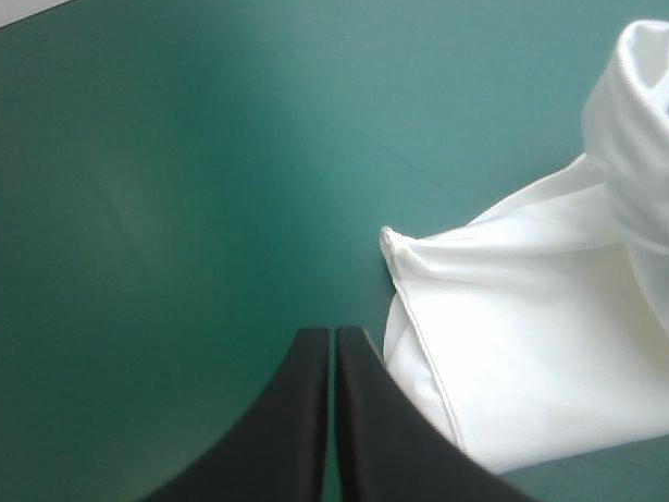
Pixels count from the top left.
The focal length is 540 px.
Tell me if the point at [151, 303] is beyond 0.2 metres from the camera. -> yes
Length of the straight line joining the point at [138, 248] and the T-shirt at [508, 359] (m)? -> 0.280
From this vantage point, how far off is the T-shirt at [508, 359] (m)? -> 0.349
